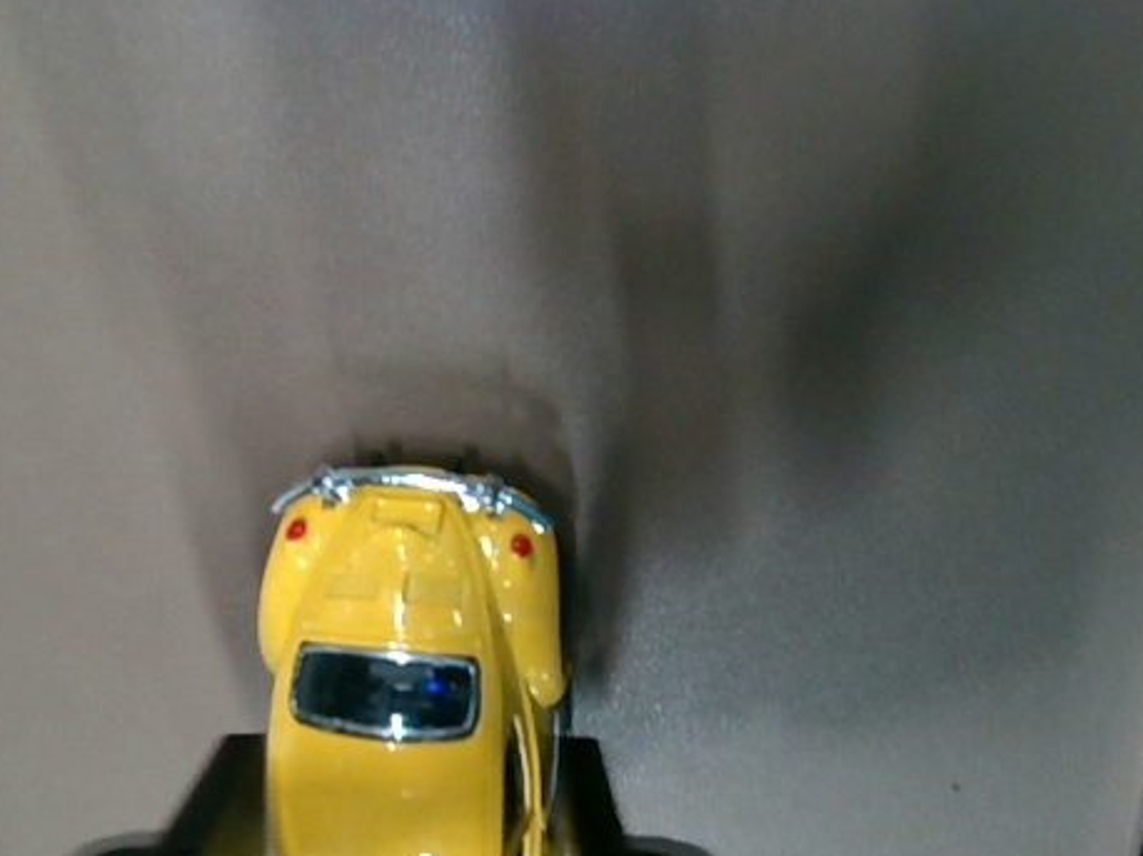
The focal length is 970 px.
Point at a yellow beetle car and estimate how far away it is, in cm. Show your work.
Position in the image: (408, 620)
Endpoints: (268, 741), (558, 734)
Apparent span = √((558 − 268)² + (741 − 734)²) = 290 px
Physical span ≈ 4.2 cm
Depth = focal length × physical span ÷ apparent span = 970 × 4.2 ÷ 290 = 14.0 cm
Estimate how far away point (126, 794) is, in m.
0.201
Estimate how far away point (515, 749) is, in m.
0.138
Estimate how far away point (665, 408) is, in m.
0.138
